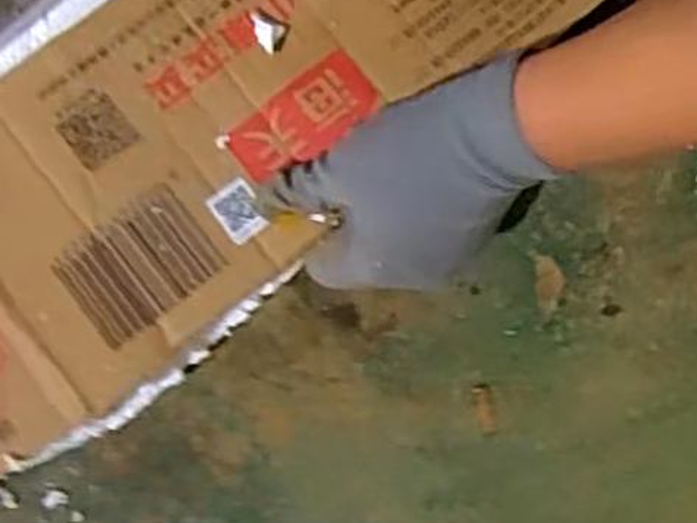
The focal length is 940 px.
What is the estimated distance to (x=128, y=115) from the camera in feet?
1.454

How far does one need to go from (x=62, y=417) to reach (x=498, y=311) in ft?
0.662

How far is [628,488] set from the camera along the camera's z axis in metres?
0.431

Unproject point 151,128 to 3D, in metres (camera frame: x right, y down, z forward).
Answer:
(-0.090, -0.062, 0.442)

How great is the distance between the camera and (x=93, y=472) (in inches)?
17.73

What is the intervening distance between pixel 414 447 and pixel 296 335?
78 millimetres

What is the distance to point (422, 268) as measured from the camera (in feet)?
1.227

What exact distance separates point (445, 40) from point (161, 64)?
0.436 ft

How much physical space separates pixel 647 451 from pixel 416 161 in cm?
18.8

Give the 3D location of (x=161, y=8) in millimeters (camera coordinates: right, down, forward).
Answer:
(-87, -120, 449)

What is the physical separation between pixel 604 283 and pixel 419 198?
0.443ft

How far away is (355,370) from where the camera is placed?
0.452 m

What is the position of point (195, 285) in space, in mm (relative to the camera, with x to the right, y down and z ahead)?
(-67, 10, 428)

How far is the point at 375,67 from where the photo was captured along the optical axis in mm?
431

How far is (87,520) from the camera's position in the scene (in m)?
0.447

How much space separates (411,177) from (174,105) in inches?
5.42

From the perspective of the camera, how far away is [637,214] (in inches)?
17.83

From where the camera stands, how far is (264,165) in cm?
42.9
